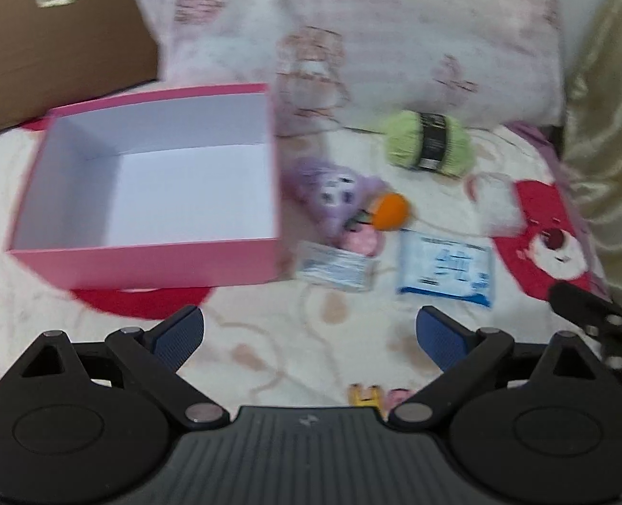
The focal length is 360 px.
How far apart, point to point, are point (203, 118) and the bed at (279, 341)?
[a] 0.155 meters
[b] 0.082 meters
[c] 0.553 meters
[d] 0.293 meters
[d] 0.293 meters
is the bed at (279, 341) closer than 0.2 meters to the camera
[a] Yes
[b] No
[b] No
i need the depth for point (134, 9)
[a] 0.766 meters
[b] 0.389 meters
[b] 0.389 meters
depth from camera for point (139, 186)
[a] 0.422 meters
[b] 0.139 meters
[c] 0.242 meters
[a] 0.422 meters
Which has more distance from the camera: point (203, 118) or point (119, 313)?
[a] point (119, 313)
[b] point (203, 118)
[b] point (203, 118)
